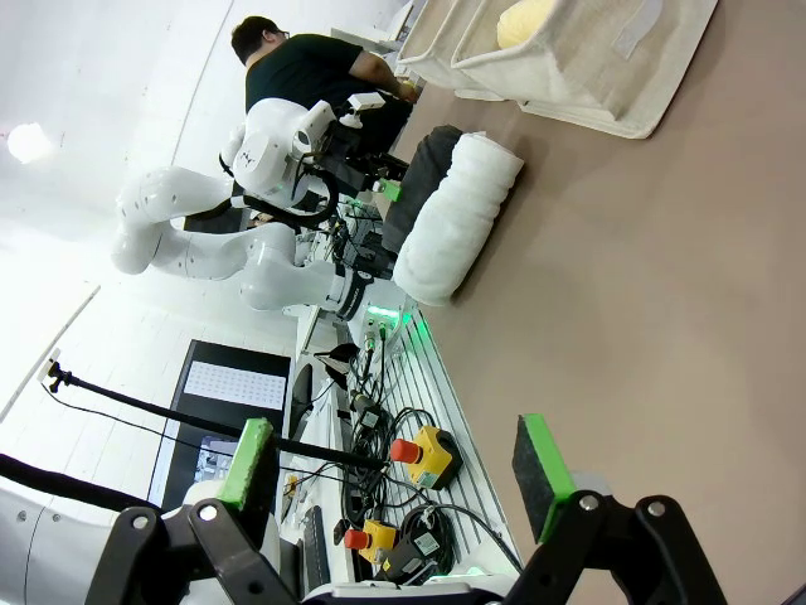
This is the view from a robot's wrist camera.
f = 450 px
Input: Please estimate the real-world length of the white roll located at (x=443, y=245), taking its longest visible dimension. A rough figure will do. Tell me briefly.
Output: Best guess, 21 centimetres.
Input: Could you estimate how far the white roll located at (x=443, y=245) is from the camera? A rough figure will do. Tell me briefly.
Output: Around 52 centimetres.
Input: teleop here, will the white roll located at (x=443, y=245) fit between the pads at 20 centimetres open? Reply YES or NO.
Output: YES.
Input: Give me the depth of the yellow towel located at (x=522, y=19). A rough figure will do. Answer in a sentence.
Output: It's about 43 centimetres away.
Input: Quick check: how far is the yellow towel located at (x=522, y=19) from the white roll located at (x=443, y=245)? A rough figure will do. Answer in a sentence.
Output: It comes to 28 centimetres.
